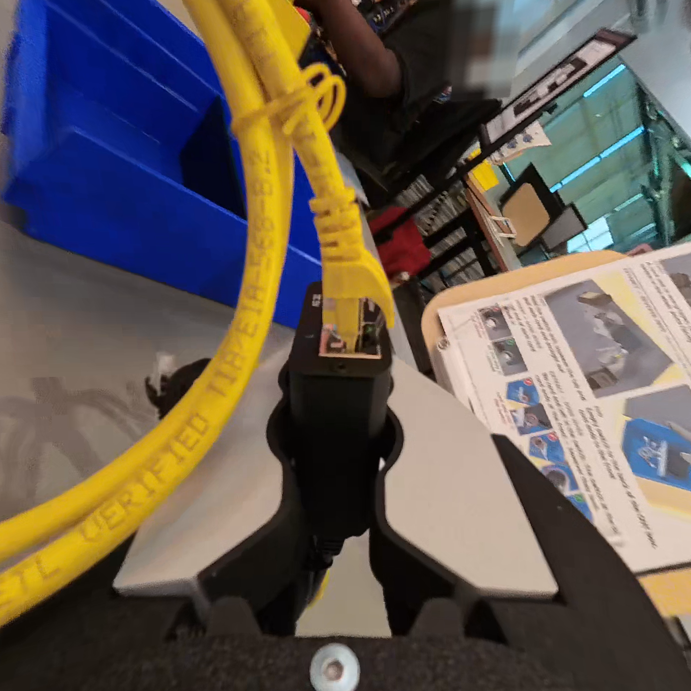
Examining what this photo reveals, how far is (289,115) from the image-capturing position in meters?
0.07

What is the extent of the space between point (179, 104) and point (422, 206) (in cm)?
87.2

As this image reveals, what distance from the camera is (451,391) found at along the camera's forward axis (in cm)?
38.9

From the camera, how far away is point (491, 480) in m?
0.08

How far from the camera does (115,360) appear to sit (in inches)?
11.11

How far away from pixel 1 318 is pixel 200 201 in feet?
0.46

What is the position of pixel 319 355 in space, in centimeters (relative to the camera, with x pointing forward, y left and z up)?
(8.5, 0.5, -0.3)

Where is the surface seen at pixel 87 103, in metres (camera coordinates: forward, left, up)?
(0.392, 0.233, 0.214)

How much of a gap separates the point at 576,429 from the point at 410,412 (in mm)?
339

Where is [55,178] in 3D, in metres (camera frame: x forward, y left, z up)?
(0.244, 0.168, 0.094)

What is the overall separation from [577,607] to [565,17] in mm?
7290

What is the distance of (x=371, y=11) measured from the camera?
1.30 m

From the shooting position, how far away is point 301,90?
69mm

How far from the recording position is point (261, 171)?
0.07 m

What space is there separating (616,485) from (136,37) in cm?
56.2

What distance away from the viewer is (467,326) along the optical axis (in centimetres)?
43.4

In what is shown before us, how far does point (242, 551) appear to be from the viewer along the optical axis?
6.2 centimetres
